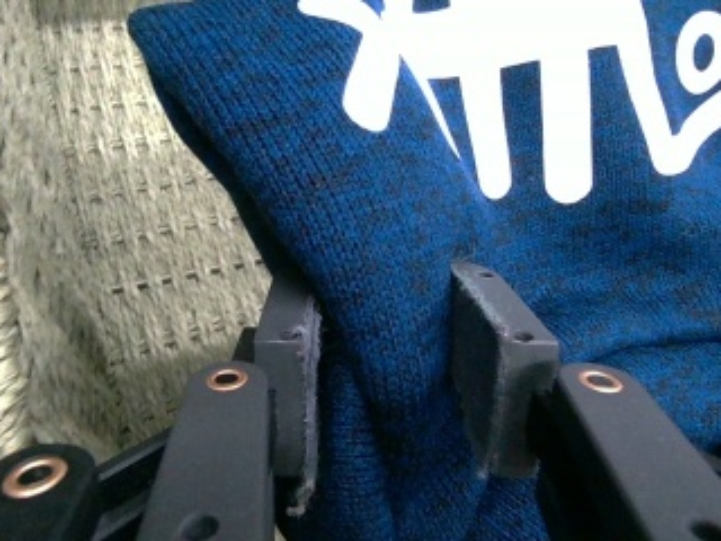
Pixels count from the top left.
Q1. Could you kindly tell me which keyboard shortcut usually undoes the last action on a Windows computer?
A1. Ctrl+Z

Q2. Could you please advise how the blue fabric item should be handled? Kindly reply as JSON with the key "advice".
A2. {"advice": "Grip a fold firmly but gently, and lift slowly so the knit does not snag or stretch."}

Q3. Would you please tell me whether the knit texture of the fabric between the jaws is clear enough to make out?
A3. Yes, it's clearly visible.

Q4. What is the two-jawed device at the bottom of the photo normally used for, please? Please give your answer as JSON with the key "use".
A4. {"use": "gripping and holding objects"}

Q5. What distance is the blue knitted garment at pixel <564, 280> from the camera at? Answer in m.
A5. 0.133

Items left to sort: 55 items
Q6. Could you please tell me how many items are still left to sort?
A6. 55 items

